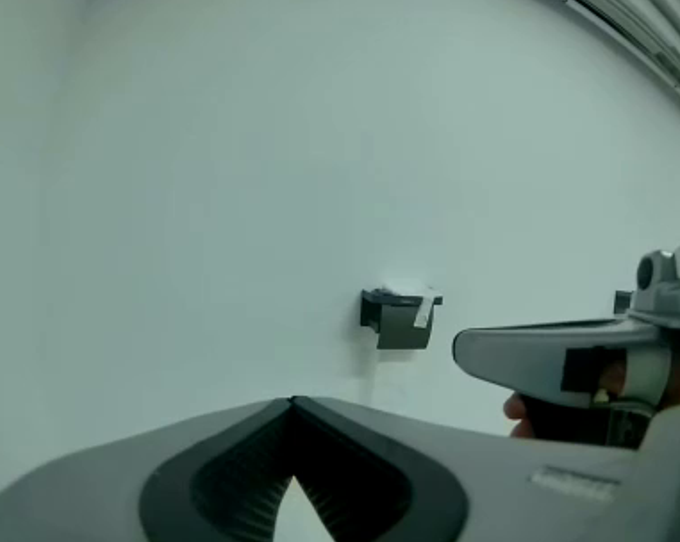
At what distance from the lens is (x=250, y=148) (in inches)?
24.90

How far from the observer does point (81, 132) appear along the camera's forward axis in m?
0.527

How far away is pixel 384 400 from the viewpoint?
684mm

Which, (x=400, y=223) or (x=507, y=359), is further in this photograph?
(x=400, y=223)

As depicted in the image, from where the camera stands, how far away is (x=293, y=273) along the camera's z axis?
0.670 metres

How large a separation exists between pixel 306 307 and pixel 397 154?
0.474 m

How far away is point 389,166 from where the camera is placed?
70.2cm

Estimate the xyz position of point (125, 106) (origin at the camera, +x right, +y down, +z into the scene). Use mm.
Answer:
(-597, -497, 554)

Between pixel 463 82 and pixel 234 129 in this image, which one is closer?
pixel 234 129

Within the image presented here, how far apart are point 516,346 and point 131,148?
2.876 ft

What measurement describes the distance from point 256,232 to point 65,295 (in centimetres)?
63.0

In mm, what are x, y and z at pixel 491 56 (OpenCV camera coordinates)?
(557, -724, 760)

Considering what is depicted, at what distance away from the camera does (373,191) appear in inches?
27.44

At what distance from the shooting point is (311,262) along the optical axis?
677 millimetres

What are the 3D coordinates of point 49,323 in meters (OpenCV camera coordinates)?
(-0.890, 0.170, 0.531)

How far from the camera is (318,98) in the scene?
65.8cm

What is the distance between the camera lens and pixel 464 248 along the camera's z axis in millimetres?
753

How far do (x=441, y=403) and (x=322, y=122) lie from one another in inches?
33.93

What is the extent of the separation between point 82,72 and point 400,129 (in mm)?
1036

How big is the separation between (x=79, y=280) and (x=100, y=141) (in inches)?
16.73

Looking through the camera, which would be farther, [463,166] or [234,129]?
[463,166]
